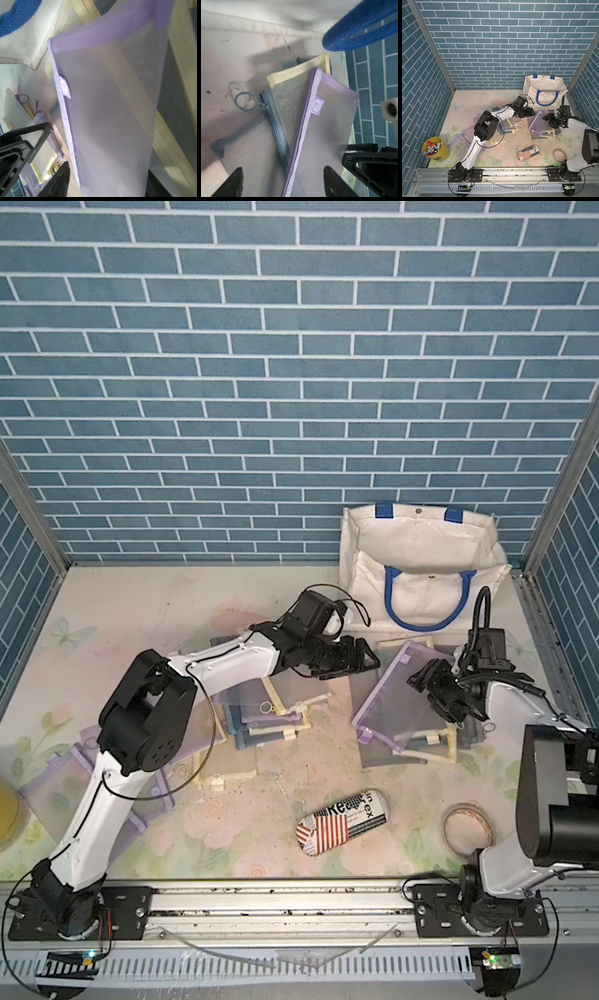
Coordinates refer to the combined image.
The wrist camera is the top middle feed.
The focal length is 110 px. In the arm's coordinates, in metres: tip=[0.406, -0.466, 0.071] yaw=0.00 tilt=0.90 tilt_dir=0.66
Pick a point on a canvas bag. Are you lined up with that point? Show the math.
Canvas bag: at (231, 15)
Spot straight below the gripper: (253, 152)
Error right in the picture ≈ -0.033 m
Error up in the picture ≈ 0.125 m
Picture right, in the arm's axes = (cos(yaw), sin(yaw)) = (cos(0.00), sin(0.00)) = (1.000, 0.000)
Picture up, in the arm's axes = (-sin(yaw), cos(yaw)) = (0.000, 1.000)
Move = error right × picture right + error up × picture up = -0.033 × (1.000, 0.000) + 0.125 × (0.000, 1.000) = (-0.033, 0.125) m
Goal = tip + move = (0.406, -0.466) + (-0.033, 0.125) = (0.373, -0.341) m
Distance to move = √((-0.033)² + 0.125²) = 0.129 m
Lined up (within 0.02 m)? 0.129 ≥ 0.02, so no
